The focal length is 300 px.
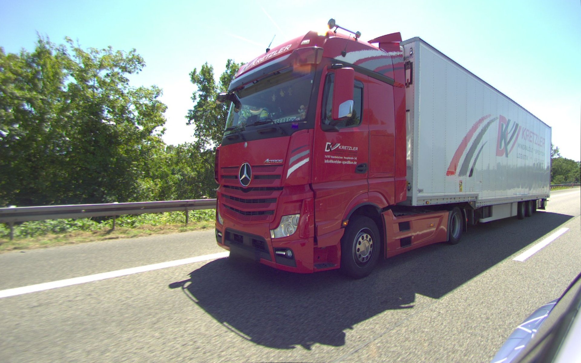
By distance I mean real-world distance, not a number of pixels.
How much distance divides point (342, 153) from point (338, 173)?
0.29m

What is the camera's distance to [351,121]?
462cm

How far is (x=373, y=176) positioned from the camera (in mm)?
4709

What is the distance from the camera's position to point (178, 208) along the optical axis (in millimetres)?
8751

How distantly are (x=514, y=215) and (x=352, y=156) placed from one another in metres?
8.75

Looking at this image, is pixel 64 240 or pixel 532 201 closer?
pixel 64 240

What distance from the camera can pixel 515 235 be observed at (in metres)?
7.84

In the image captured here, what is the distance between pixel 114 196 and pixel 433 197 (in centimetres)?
1084

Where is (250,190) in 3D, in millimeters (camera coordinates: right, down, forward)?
(-663, 215, 5466)

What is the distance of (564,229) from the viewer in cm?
876

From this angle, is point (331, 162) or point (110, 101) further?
point (110, 101)

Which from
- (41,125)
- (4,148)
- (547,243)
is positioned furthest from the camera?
(41,125)

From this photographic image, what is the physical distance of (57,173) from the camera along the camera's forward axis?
476 inches

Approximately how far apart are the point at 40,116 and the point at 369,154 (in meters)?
12.6

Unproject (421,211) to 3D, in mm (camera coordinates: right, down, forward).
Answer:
(2651, 636, 5909)

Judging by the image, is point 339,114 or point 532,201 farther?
point 532,201

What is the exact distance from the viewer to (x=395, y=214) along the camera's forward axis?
5115 millimetres

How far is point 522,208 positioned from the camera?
11.4 metres

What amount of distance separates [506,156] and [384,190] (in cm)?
663

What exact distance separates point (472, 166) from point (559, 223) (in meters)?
5.70

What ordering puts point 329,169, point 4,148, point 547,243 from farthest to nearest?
point 4,148 → point 547,243 → point 329,169

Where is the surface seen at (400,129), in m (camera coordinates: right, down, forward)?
(1.97, -0.80, 5.18)

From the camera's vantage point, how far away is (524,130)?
10491mm
